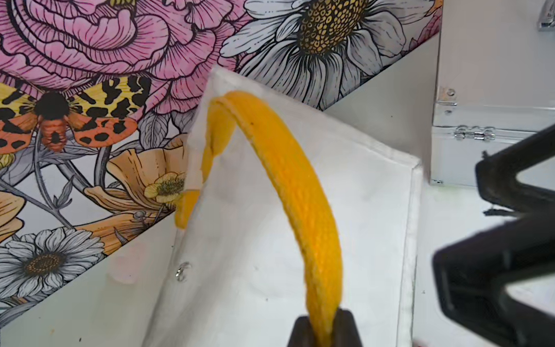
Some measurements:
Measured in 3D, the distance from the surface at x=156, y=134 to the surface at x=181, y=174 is 0.079 m.
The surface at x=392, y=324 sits 0.341 m from the camera.
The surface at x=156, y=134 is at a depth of 0.399 m.
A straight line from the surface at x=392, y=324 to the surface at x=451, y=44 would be 0.254 m long.
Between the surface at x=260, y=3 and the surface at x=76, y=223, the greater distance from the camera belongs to the surface at x=76, y=223.
